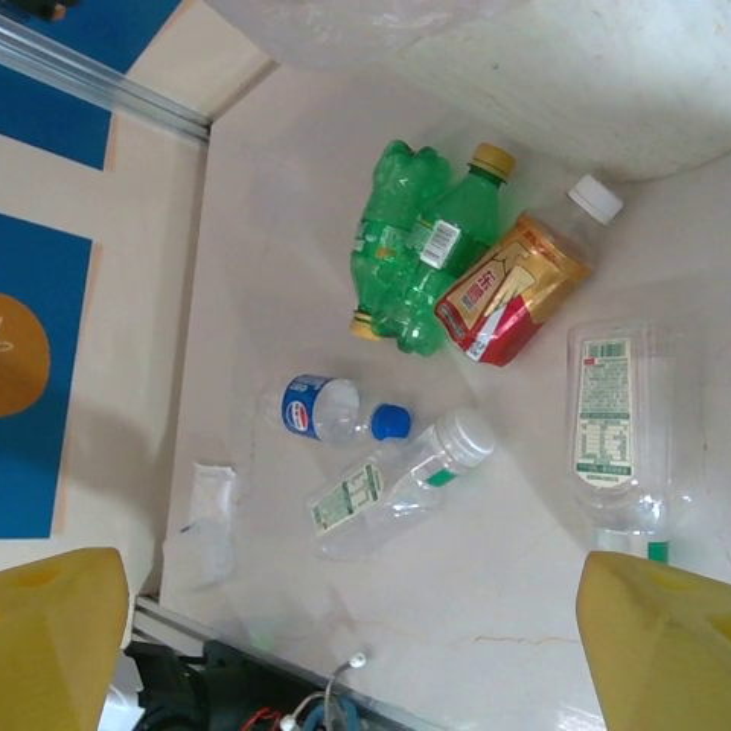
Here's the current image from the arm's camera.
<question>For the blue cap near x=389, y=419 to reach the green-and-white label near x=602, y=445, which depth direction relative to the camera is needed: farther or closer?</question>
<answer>closer</answer>
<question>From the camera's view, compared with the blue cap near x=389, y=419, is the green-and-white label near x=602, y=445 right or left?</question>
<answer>right</answer>
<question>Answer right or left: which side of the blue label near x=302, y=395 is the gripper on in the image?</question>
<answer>right</answer>
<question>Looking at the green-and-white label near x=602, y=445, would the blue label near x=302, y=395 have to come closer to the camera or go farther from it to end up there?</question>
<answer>closer</answer>
